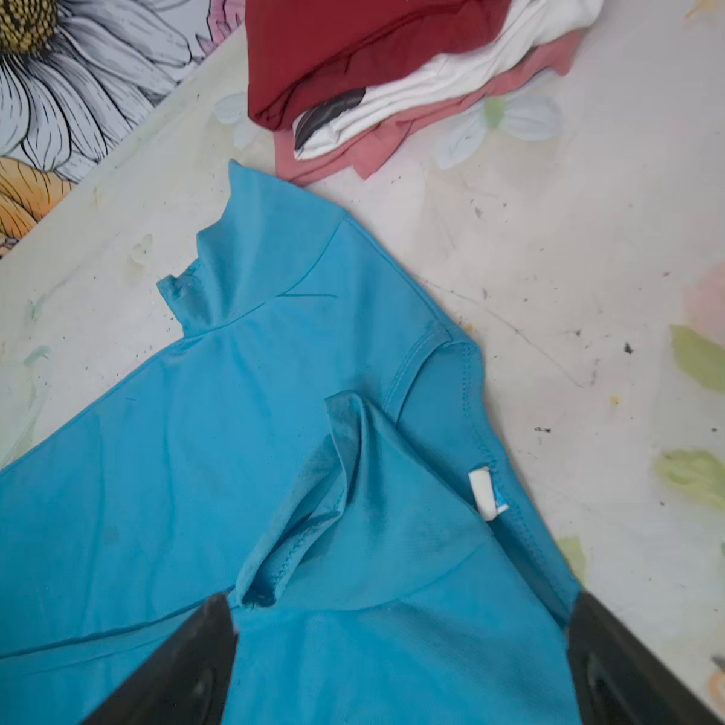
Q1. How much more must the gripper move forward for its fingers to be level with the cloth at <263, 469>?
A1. It's 17.9 centimeters.

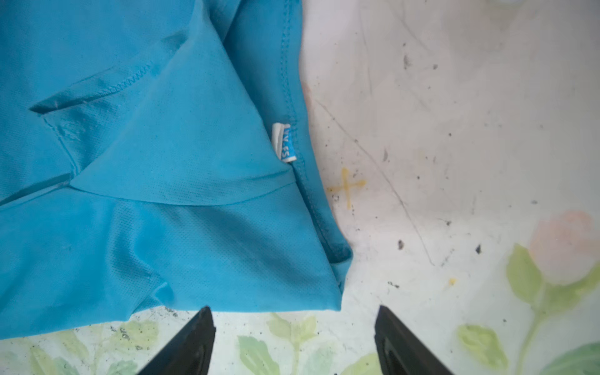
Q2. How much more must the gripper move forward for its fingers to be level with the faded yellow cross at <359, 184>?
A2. It's 7.2 centimeters.

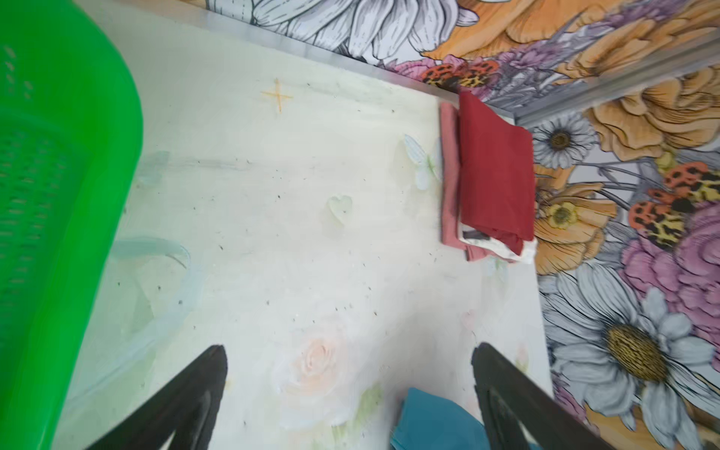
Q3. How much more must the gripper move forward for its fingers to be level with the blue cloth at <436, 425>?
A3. It's 9.7 centimeters.

